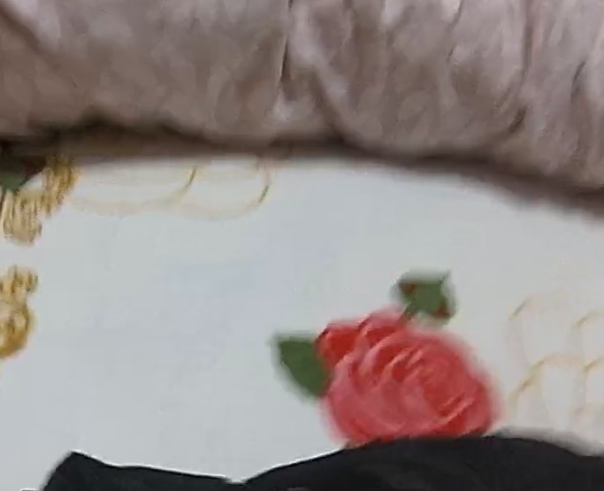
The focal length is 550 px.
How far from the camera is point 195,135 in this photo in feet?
1.197

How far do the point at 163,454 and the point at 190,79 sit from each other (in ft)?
0.719

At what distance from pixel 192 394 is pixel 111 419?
34 mm

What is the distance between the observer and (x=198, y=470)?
0.597ft

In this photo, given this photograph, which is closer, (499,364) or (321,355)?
(321,355)

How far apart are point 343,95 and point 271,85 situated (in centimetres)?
4.9

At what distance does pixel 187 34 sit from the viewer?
29.5 cm

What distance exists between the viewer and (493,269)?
32.0 centimetres

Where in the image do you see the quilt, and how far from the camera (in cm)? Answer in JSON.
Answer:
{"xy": [81, 3], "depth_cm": 26.4}

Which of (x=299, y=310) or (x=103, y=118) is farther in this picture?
(x=103, y=118)

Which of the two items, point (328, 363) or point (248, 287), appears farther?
point (248, 287)

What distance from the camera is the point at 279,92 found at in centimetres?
33.8

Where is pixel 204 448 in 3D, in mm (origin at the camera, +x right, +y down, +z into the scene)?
(-35, 75, 189)

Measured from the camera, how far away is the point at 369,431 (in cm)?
21.2

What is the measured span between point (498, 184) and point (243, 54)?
0.719ft

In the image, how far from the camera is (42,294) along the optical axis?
0.755 feet

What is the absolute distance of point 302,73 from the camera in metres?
0.335

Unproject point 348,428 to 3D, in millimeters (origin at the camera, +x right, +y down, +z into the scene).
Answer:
(21, 72, 211)

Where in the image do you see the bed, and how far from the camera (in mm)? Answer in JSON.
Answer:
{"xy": [152, 304], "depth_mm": 239}
